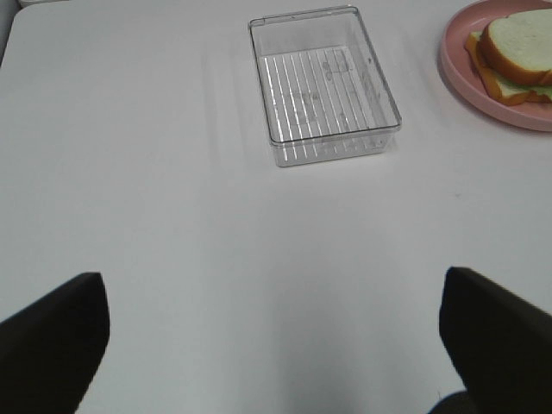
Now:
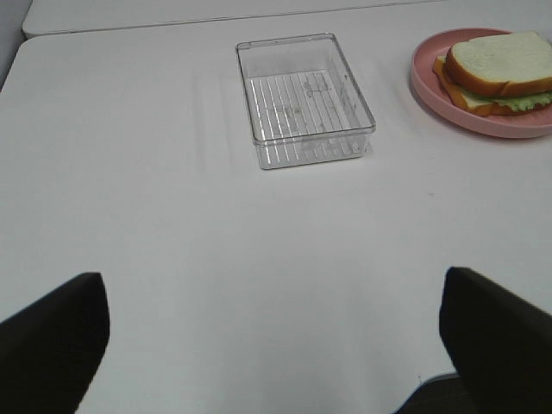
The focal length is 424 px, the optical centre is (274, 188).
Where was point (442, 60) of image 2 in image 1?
[477, 38]
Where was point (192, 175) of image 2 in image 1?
[205, 173]
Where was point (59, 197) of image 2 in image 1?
[68, 198]
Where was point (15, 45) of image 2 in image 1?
[10, 14]
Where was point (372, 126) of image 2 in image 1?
[397, 124]
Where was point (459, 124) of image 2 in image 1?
[491, 115]
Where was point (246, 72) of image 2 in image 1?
[259, 48]
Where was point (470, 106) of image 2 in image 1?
[505, 95]
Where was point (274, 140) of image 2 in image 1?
[293, 141]
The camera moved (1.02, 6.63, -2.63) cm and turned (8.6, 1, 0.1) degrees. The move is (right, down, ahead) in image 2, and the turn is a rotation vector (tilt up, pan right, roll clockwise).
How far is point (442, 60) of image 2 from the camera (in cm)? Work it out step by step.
Match in image 1: (477, 38)
Lens distortion: small
Corrected for the turn = (477, 38) rotated by (-8.6, -1, -0.1) degrees = (460, 107)
Disparity in y = 107 - 60 = 47 px
Pixels from centre = 107 - 188 = -81 px
Depth = (focal length * move down - pixels from centre * move ahead) / disparity = (424 * 6.63 - (-81) * (-2.63)) / 47 = (2811.12 - 213.03) / 47 = 2598.09 / 47 = 55.3 cm
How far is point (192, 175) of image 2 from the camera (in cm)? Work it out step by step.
Match in image 1: (205, 173)
Lens distortion: small
Corrected for the turn = (205, 173) rotated by (-8.6, -1, -0.1) degrees = (197, 237)
Disparity in y = 237 - 175 = 62 px
Pixels from centre = 237 - 188 = 49 px
Depth = (focal length * move down - pixels from centre * move ahead) / disparity = (424 * 6.63 - 49 * (-2.63)) / 62 = (2811.12 - (-128.87)) / 62 = 2939.99 / 62 = 47.4 cm
